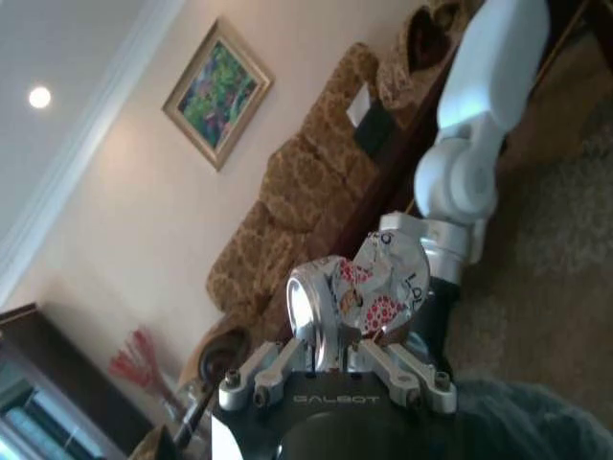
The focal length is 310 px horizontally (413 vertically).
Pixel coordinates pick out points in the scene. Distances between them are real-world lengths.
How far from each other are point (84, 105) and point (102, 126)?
0.162m

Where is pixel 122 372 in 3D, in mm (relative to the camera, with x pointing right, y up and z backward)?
(-1673, -917, -2731)

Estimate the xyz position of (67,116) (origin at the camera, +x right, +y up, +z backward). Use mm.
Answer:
(-1966, 705, -2492)

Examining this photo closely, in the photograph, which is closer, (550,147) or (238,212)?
(550,147)

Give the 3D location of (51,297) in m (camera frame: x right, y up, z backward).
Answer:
(-2.324, -0.428, -2.760)

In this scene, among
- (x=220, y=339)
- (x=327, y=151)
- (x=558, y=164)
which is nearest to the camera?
(x=558, y=164)

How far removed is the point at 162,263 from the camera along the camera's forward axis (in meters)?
2.747

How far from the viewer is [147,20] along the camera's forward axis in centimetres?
251.2

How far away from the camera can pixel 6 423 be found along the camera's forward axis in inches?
99.98

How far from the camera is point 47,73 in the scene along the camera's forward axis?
224.2cm

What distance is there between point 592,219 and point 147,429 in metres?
3.144

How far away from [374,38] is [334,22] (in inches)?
13.48

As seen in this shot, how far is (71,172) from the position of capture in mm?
2648

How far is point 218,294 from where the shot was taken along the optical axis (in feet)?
8.359

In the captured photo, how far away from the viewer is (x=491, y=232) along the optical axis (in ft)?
3.842

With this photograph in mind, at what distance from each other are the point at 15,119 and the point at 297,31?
2.143m

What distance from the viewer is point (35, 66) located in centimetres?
215.0

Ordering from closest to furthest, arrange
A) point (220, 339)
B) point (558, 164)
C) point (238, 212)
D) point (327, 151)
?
1. point (558, 164)
2. point (220, 339)
3. point (327, 151)
4. point (238, 212)

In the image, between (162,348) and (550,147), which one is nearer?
(550,147)

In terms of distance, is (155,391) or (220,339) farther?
(155,391)

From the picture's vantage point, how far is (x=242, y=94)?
8.701ft

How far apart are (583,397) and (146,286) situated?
115.78 inches

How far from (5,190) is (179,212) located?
1.258 m
